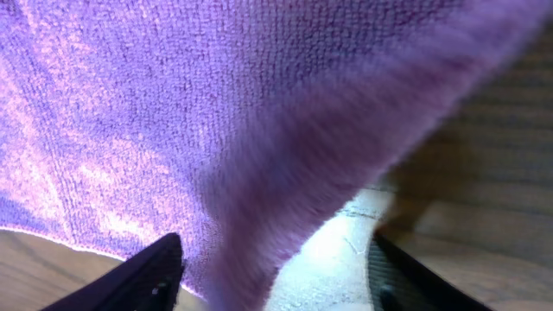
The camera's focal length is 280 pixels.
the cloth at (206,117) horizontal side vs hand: left
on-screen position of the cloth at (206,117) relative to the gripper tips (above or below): above
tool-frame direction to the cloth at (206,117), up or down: up
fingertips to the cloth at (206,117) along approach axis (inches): 0.8
